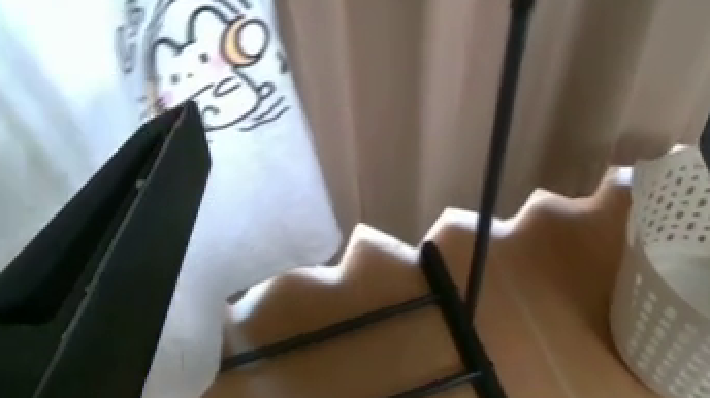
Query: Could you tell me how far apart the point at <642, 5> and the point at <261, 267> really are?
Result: About 71.9cm
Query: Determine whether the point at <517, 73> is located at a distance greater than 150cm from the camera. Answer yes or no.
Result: No
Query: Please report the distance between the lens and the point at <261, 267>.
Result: About 97.6cm
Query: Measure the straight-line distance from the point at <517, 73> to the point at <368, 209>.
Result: About 65.5cm
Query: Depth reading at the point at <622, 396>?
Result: About 119.9cm
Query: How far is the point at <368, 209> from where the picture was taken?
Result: About 136.4cm
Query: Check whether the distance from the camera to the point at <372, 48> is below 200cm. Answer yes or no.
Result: Yes
